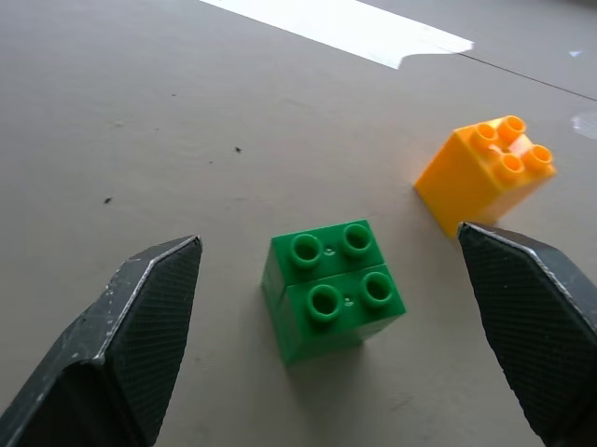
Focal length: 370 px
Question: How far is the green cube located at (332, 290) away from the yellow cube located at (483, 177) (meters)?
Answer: 0.084

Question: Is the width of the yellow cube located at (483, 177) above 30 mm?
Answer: Yep

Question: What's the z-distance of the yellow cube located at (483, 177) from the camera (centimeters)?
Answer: 14.5

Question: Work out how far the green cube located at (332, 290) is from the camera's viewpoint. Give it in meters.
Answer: 0.104

